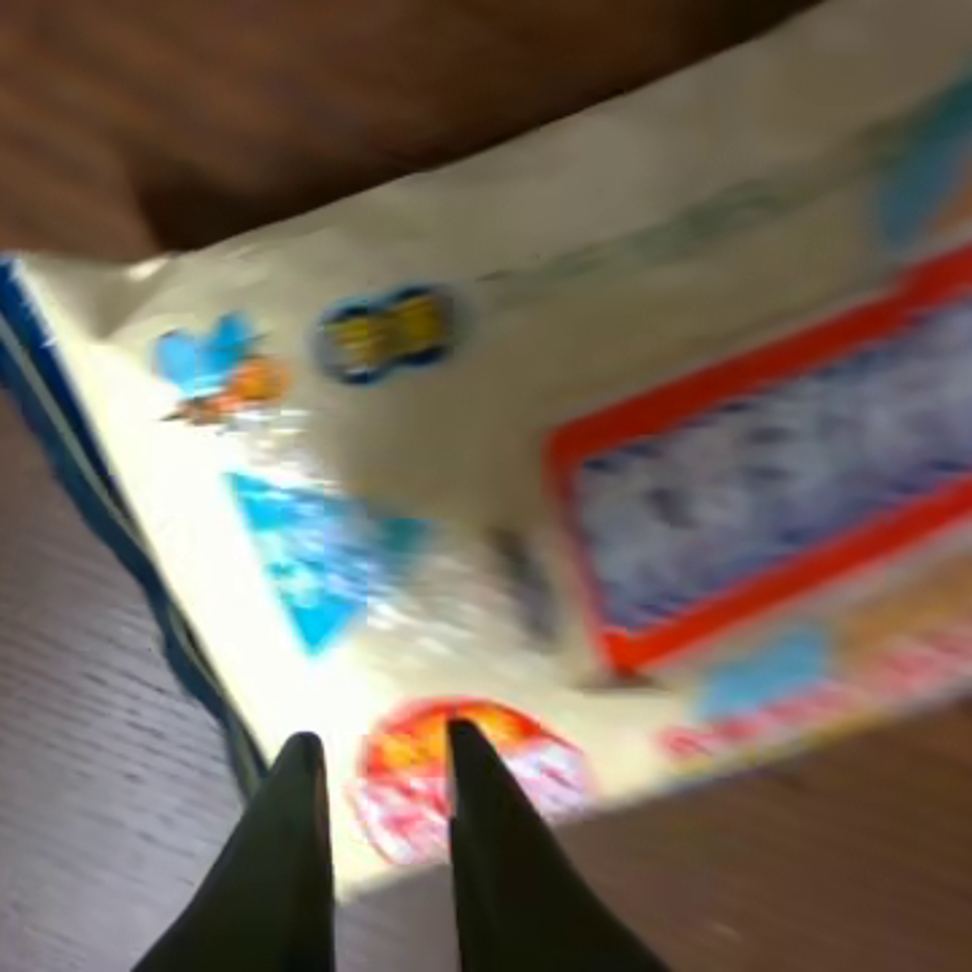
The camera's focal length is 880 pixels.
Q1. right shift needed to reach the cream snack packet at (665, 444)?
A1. yes

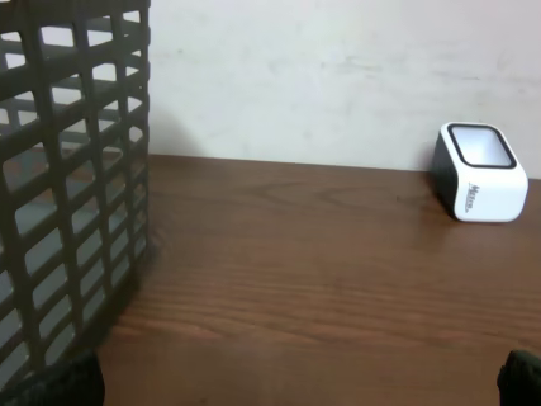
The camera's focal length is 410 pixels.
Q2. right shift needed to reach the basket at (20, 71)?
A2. no

